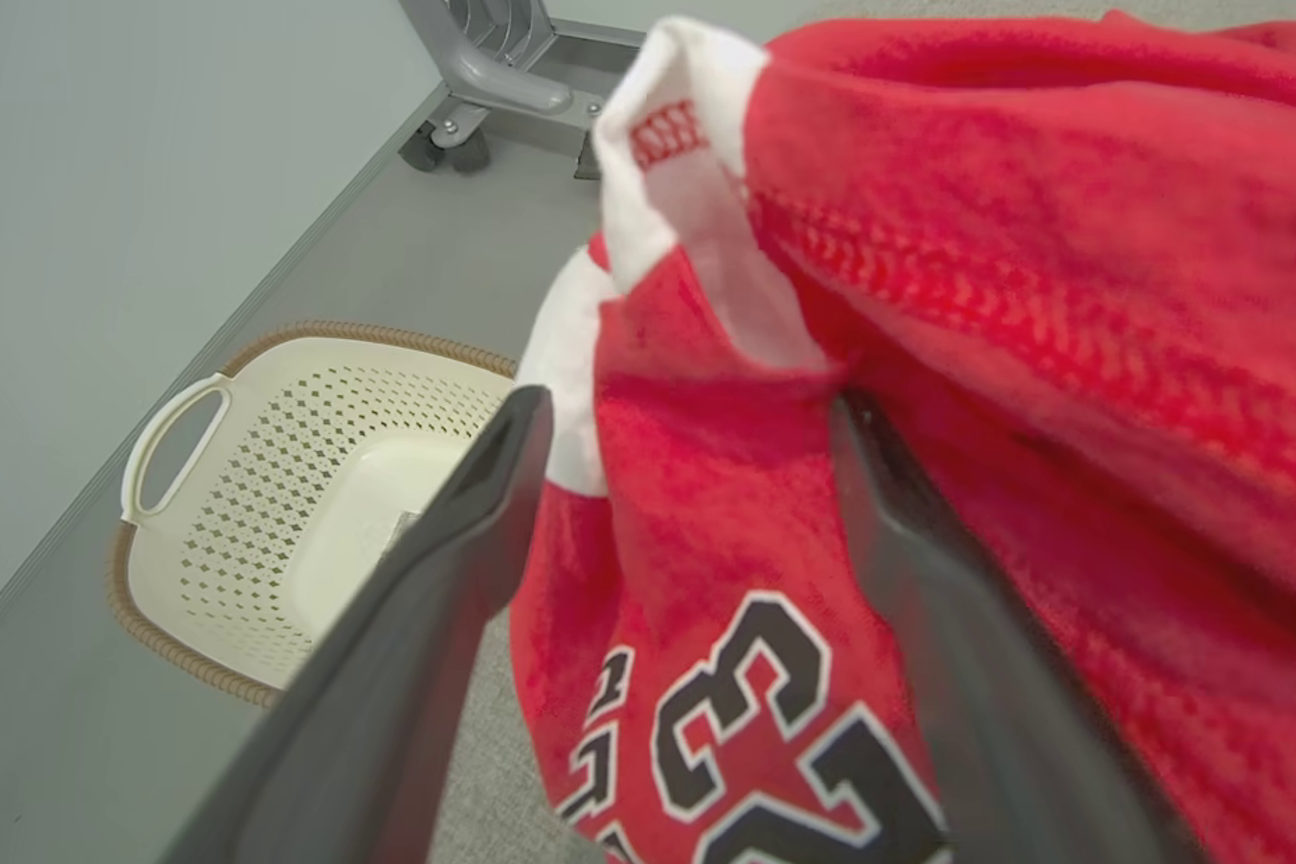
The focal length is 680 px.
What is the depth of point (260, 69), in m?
0.580
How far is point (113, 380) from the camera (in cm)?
56.3
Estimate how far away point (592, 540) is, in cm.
11.7
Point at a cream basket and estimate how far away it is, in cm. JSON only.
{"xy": [249, 492], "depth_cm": 54.5}
